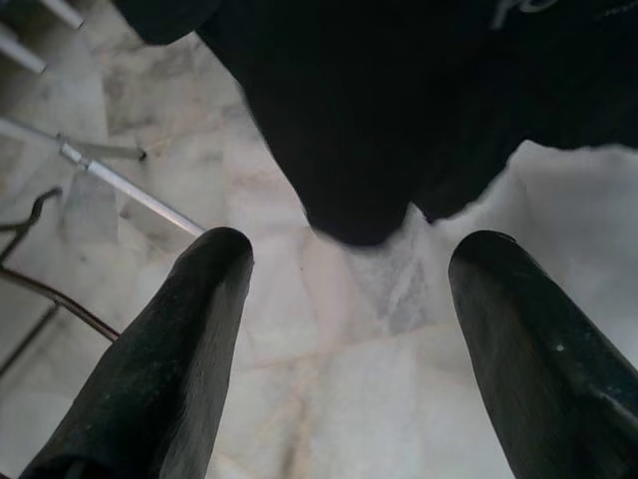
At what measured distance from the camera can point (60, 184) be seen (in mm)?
1112

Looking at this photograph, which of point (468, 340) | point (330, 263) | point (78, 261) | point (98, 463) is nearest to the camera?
point (98, 463)

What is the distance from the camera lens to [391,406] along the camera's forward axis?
68.1 cm

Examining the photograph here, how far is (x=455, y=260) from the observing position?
104mm

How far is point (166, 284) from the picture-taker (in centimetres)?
7.3

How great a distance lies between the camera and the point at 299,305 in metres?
0.785

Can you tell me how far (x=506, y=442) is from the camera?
0.247 ft

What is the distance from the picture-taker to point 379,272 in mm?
746

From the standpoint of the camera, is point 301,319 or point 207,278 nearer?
point 207,278

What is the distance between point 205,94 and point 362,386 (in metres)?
0.795

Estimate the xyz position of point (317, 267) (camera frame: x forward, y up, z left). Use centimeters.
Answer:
(79.2, -5.0, 0.5)

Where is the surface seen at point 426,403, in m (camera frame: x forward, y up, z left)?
(0.661, -0.266, -0.176)

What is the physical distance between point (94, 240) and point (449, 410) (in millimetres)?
904

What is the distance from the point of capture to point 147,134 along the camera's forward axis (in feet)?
3.472

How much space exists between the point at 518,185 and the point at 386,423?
48.6 centimetres

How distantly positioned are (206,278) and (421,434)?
680 mm

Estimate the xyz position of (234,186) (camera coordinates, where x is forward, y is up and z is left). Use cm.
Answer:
(91.0, 12.8, 19.3)

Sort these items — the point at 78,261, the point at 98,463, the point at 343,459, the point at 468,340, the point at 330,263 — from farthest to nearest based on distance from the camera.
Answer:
the point at 78,261 > the point at 330,263 > the point at 343,459 > the point at 468,340 > the point at 98,463

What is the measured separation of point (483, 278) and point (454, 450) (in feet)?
2.146

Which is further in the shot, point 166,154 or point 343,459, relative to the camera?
point 166,154

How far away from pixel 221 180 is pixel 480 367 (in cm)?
89.8

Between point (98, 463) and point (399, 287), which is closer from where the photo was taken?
point (98, 463)

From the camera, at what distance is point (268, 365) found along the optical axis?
2.547ft
